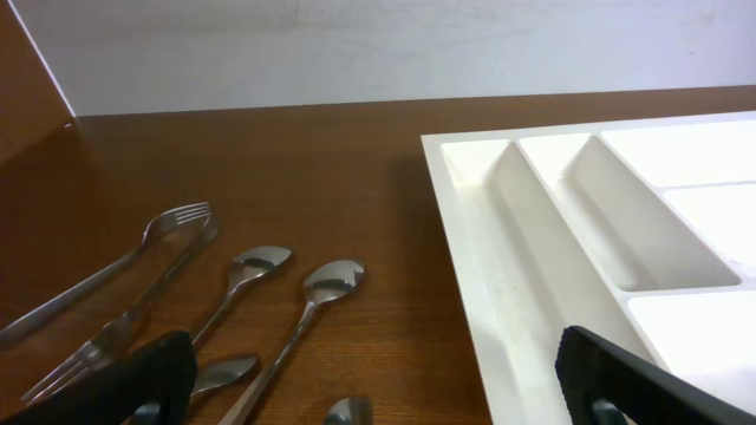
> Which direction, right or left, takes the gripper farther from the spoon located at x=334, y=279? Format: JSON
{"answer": "right"}
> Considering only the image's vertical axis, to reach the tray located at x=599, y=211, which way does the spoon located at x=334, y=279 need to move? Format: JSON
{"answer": "up"}
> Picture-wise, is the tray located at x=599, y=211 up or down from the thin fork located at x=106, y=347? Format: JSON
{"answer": "up"}
